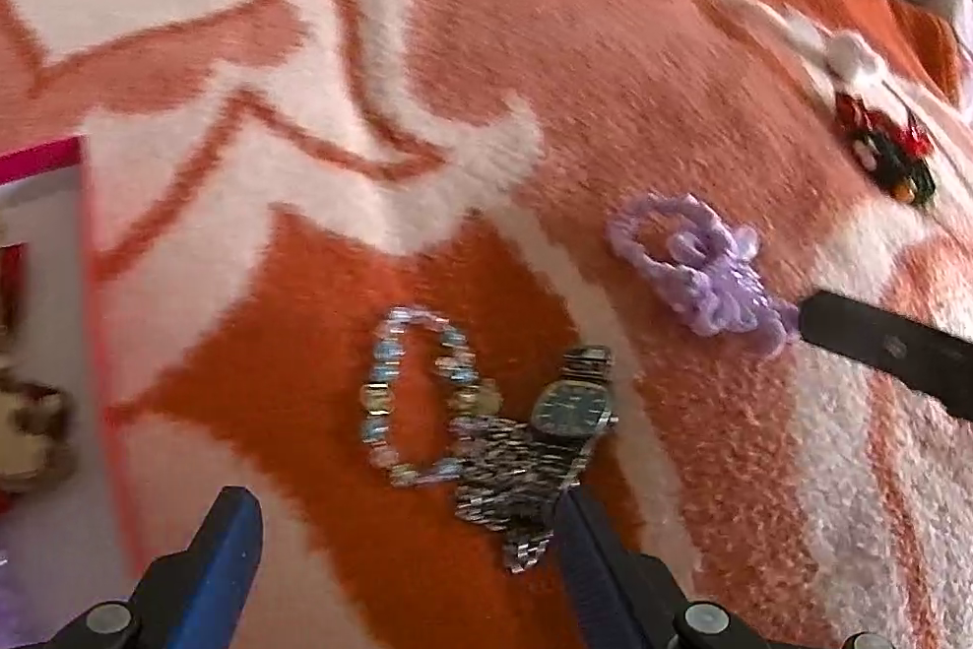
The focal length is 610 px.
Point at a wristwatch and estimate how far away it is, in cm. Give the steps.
Location: (520, 468)
Endpoints: (483, 418), (581, 471)
Size in pixels = sqrt((581 - 483)^2 + (471 - 418)^2) = 111 px
Real size ≈ 4.0 cm
Depth = focal length * real size / size in pixels = 610 * 4.0 / 111 = 22.0 cm
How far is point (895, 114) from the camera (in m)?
0.345
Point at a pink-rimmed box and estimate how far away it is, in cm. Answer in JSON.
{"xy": [71, 548], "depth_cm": 15.0}
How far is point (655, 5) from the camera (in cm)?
35.7
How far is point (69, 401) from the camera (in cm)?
17.2
